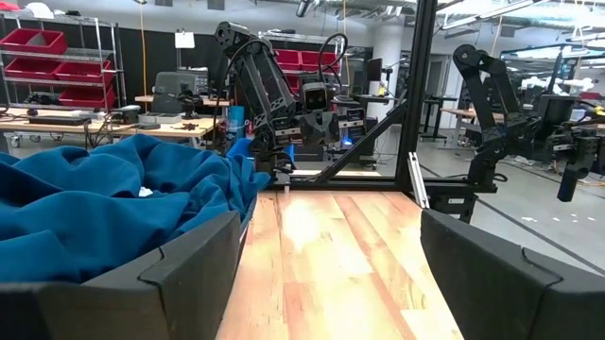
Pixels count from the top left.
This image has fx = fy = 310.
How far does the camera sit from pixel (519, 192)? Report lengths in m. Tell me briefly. Close to 3.71 metres.
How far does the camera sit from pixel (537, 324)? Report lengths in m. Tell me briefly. Close to 0.06 metres.
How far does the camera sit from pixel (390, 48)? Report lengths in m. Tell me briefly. Close to 4.96 metres.
